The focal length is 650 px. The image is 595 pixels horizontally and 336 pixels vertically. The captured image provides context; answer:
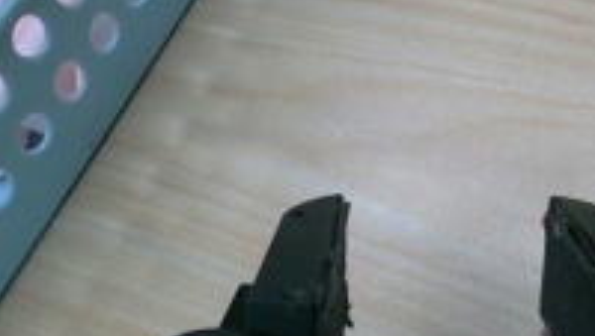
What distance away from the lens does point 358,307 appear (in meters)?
0.139

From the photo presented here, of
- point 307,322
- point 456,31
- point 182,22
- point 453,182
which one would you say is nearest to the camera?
point 307,322

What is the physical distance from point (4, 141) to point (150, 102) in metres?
0.043

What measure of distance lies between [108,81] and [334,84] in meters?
0.057

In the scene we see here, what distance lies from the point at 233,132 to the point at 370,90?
3.7cm

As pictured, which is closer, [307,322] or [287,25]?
[307,322]

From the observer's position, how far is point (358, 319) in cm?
13.8

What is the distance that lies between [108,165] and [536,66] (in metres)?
0.112

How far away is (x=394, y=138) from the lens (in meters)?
0.158

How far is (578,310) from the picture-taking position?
80 mm

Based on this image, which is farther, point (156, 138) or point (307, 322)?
point (156, 138)

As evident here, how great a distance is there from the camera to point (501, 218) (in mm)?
141

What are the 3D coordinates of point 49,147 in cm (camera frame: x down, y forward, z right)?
(-0.5, 16.1, -5.7)

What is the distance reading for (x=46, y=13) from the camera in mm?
149

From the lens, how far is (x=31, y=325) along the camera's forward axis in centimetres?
15.8

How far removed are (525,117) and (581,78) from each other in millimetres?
18

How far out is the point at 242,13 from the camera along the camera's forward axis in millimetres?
191

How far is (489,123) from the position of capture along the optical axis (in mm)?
153

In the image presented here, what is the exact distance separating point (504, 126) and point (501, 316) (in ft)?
0.155

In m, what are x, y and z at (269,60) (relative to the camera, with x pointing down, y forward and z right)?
(-0.029, 0.180, -0.007)

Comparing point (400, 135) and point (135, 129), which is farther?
point (135, 129)

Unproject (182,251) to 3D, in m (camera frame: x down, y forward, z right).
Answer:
(0.020, 0.157, -0.026)

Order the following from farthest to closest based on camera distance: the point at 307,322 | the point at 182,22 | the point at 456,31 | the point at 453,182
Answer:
the point at 182,22 → the point at 456,31 → the point at 453,182 → the point at 307,322
